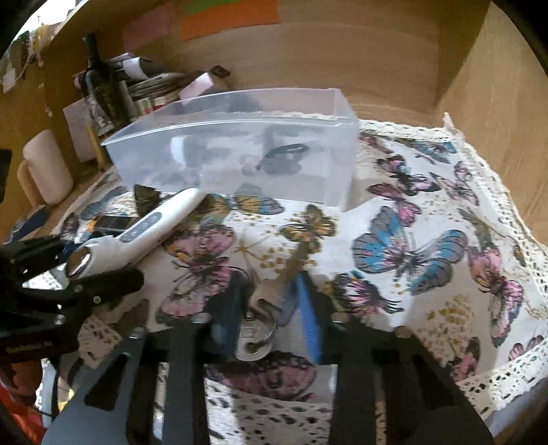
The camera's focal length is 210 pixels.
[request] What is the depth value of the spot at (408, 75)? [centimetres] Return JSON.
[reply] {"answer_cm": 25.7}
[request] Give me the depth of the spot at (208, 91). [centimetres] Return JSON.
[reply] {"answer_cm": 31.7}
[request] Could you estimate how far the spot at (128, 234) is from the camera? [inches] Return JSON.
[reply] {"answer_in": 5.4}
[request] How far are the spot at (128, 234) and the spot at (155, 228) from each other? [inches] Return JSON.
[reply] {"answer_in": 0.9}
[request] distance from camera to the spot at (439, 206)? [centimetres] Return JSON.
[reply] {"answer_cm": 15.9}
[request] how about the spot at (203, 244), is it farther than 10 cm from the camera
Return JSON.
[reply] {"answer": true}
